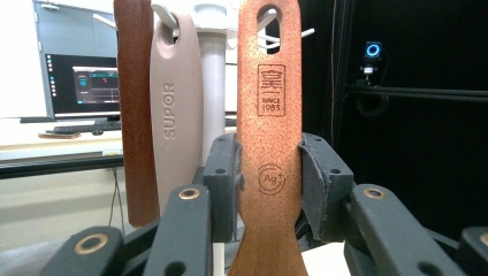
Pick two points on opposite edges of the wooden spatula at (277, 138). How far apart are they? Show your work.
Physical size ≈ 2.3 cm
Endpoints: (237, 138), (300, 138)
Size in pixels = 300 − 237 = 63 px
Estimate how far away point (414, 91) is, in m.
1.03
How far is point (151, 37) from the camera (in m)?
0.11
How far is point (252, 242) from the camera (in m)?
0.08
